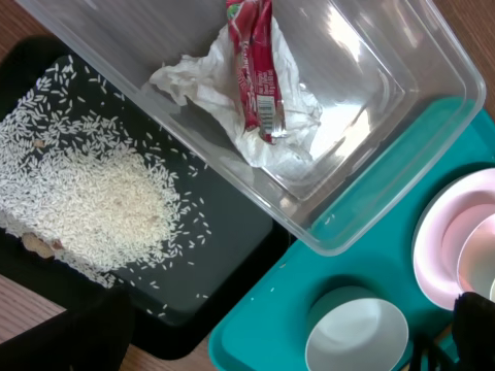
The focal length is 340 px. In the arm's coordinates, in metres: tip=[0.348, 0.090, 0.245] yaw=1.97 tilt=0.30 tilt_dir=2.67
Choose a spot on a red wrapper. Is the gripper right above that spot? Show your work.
Red wrapper: pixel (255, 67)
Going straight down, the gripper lands at: (239, 162)
Error right in the picture ≈ 0.015 m
Error up in the picture ≈ 0.079 m
Picture right, in the arm's axes = (cos(yaw), sin(yaw)) = (cos(1.97), sin(1.97)) = (-0.389, 0.921)
Picture up, in the arm's axes = (-sin(yaw), cos(yaw)) = (-0.921, -0.389)
Move = error right × picture right + error up × picture up = 0.015 × (-0.389, 0.921) + 0.079 × (-0.921, -0.389) = (-0.079, -0.017) m
New position = tip + move = (0.348, 0.090) + (-0.079, -0.017) = (0.269, 0.073) m
Distance to move = √((-0.079)² + (-0.017)²) = 0.081 m
Lined up (within 0.02 m)? 0.081 ≥ 0.02, so no
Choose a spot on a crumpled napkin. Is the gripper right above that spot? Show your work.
Crumpled napkin: pixel (277, 155)
Going straight down, the gripper lands at: (239, 162)
Error right in the picture ≈ 0.035 m
Error up in the picture ≈ 0.005 m
Picture right, in the arm's axes = (cos(yaw), sin(yaw)) = (cos(1.97), sin(1.97)) = (-0.389, 0.921)
Picture up, in the arm's axes = (-sin(yaw), cos(yaw)) = (-0.921, -0.389)
Move = error right × picture right + error up × picture up = 0.035 × (-0.389, 0.921) + 0.005 × (-0.921, -0.389) = (-0.018, 0.030) m
New position = tip + move = (0.348, 0.090) + (-0.018, 0.030) = (0.330, 0.120) m
Distance to move = √((-0.018)² + 0.030²) = 0.035 m
Lined up (within 0.02 m)? 0.035 ≥ 0.02, so no
